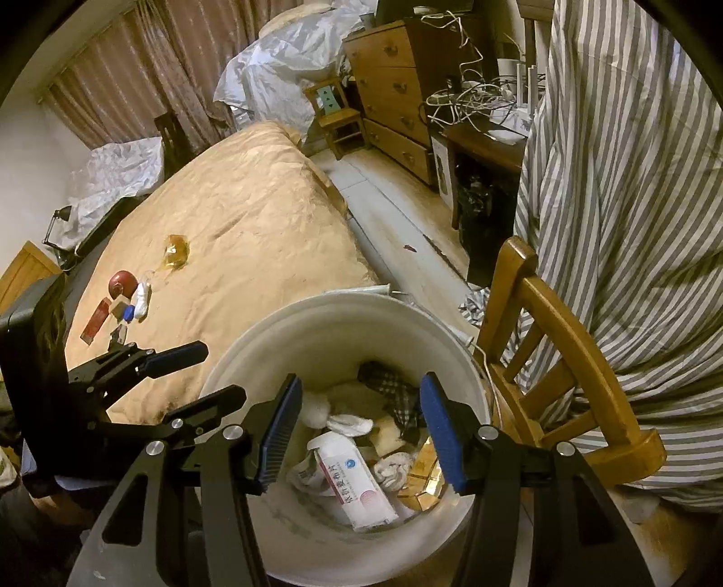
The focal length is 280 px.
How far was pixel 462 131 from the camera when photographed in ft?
2.251

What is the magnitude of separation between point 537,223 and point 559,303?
1.399ft

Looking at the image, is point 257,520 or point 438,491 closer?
point 257,520

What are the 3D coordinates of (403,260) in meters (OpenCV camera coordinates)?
(0.162, -0.174, 1.041)

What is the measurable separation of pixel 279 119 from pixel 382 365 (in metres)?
1.948

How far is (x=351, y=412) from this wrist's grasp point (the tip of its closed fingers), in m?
0.249

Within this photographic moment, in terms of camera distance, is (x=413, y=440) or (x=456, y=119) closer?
(x=413, y=440)

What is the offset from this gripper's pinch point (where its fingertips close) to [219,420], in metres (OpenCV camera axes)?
(-0.086, 0.032, 0.011)

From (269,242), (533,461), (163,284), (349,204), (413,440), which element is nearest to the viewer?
(533,461)

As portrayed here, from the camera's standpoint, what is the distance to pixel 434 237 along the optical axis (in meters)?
1.061

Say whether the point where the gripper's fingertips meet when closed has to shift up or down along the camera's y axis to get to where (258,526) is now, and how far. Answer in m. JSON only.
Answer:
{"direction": "down", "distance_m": 0.165}

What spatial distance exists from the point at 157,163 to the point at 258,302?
2.273 meters

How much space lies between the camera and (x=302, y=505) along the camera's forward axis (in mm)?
277

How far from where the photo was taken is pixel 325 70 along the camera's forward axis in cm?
136.2

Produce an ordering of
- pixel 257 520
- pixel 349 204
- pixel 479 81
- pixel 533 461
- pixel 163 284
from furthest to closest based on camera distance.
pixel 349 204 → pixel 479 81 → pixel 163 284 → pixel 257 520 → pixel 533 461

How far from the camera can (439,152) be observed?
0.953 m

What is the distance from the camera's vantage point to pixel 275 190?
482mm

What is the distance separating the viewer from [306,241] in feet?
1.190

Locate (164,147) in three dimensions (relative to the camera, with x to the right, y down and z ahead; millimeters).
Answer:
(-1654, -1337, 1597)

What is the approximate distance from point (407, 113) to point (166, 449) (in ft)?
4.410

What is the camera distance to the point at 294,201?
0.437 meters

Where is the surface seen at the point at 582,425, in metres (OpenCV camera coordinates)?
(0.219, 0.117, 0.190)

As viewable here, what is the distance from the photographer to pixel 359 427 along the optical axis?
1.039 feet

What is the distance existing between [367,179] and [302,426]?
1.427m

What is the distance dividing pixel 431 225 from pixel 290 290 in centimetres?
93.1

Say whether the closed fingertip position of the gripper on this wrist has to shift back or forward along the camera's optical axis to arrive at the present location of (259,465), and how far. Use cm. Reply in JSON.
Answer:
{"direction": "back", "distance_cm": 6.5}
